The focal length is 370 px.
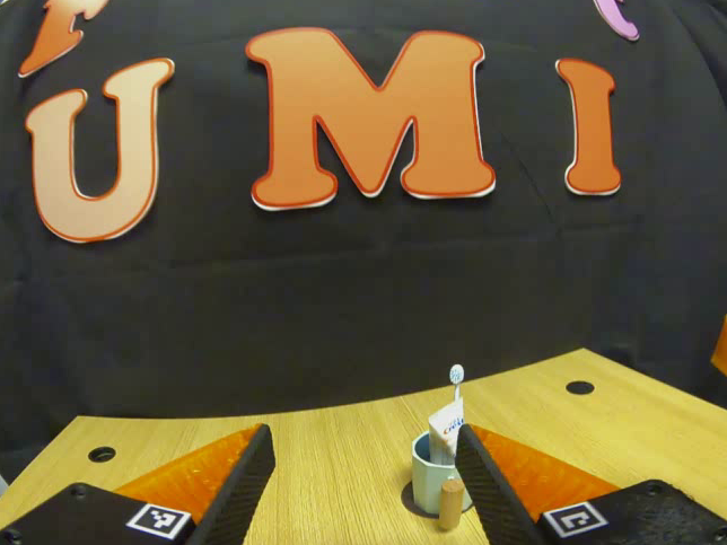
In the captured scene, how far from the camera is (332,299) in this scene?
54.7 cm

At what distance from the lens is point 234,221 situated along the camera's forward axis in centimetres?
48.3

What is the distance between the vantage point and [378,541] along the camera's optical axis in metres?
0.298

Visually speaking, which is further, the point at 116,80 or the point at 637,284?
the point at 637,284

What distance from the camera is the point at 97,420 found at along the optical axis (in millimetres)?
511

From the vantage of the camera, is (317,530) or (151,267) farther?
(151,267)

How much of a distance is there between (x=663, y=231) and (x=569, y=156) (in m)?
0.283

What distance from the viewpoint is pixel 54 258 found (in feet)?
1.415

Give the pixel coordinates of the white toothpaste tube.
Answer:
(445, 420)

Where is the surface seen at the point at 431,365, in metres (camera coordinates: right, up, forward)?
(0.120, -0.184, 0.606)

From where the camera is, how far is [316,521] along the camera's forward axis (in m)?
0.338

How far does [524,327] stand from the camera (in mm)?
627

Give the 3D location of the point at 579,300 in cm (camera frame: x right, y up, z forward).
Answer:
(44.0, -6.5, 64.1)

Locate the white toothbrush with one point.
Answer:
(456, 376)

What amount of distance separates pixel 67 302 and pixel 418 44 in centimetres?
73.9

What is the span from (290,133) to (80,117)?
349 mm

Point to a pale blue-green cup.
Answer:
[431,473]

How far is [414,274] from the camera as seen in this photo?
55.9 centimetres

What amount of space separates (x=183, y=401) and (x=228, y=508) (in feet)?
1.872
